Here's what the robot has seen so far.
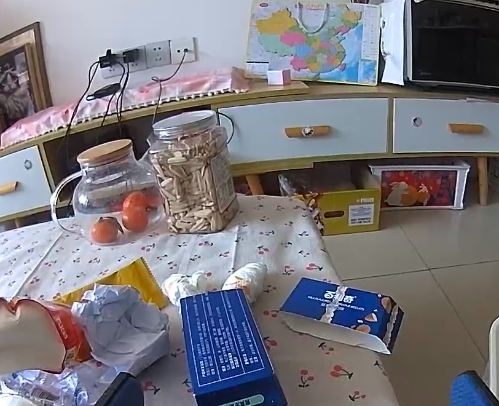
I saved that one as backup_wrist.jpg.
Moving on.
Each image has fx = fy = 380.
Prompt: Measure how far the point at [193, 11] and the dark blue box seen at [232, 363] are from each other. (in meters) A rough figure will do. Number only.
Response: 1.21

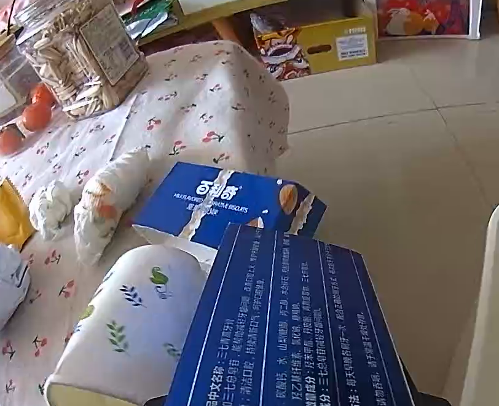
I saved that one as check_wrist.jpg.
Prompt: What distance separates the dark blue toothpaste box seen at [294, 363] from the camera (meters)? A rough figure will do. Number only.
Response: 0.08

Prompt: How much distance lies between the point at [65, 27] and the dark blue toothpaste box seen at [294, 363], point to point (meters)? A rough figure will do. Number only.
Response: 0.36

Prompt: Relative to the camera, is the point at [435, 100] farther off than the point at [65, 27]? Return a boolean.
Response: True

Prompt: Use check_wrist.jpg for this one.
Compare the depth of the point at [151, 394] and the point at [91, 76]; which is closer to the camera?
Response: point at [151, 394]

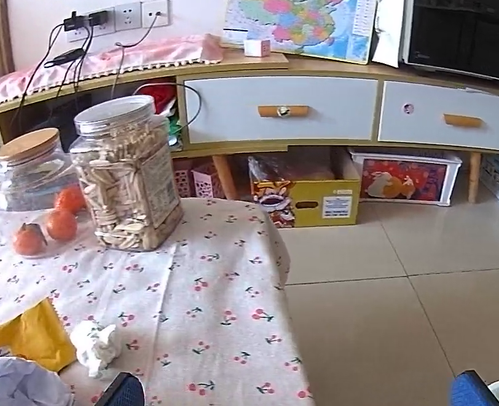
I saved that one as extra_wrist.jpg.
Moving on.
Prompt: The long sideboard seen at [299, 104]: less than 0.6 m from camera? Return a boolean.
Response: False

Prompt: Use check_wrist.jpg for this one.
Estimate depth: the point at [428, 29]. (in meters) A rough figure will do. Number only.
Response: 0.88

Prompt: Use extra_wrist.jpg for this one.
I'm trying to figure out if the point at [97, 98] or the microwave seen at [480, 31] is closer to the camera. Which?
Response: microwave seen at [480, 31]

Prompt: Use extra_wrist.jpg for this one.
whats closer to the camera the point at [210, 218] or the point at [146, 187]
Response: point at [146, 187]

